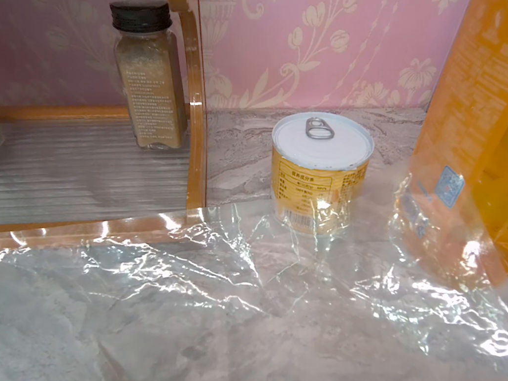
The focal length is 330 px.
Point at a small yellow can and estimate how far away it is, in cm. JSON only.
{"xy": [324, 149], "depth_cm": 24.0}
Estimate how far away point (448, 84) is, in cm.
21.3
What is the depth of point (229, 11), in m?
0.380
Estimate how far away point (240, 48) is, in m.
0.406
